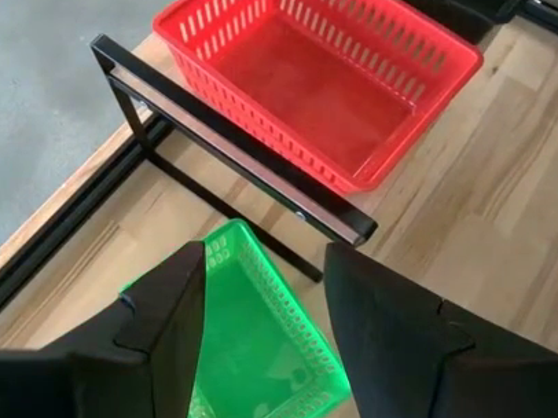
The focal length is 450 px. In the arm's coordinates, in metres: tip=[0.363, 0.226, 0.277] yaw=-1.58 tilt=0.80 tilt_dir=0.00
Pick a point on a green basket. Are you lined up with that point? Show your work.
Green basket: pixel (271, 374)
Where the gripper would land if lowered straight down: (250, 360)
Offset right in the image ≈ 0.016 m
Offset up in the image ≈ -0.011 m
Image right, in the arm's axes = (cos(yaw), sin(yaw)) = (cos(-1.58), sin(-1.58)) = (-0.009, -1.000)
Image up, in the arm's axes = (-sin(yaw), cos(yaw)) = (1.000, -0.009)
Move = offset right × image right + offset up × image up = 0.016 × (-0.009, -1.000) + (-0.011) × (1.000, -0.009) = (-0.011, -0.016) m
New position = tip + move = (0.363, 0.226) + (-0.011, -0.016) = (0.352, 0.210) m
Length of the move = √((-0.011)² + (-0.016)²) = 0.019 m
Lined up (within 0.02 m)? 0.019 < 0.02, so yes
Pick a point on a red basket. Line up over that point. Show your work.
Red basket: pixel (309, 57)
Where the gripper would land if lowered straight down: (250, 360)
Offset right in the image ≈ 0.048 m
Offset up in the image ≈ 0.213 m
Image right, in the arm's axes = (cos(yaw), sin(yaw)) = (cos(-1.58), sin(-1.58)) = (-0.009, -1.000)
Image up, in the arm's axes = (-sin(yaw), cos(yaw)) = (1.000, -0.009)
Move = offset right × image right + offset up × image up = 0.048 × (-0.009, -1.000) + 0.213 × (1.000, -0.009) = (0.213, -0.050) m
New position = tip + move = (0.363, 0.226) + (0.213, -0.050) = (0.576, 0.176) m
Length of the move = √(0.213² + (-0.050)²) = 0.219 m
Lined up to begin with (within 0.02 m)? 0.219 ≥ 0.02, so no
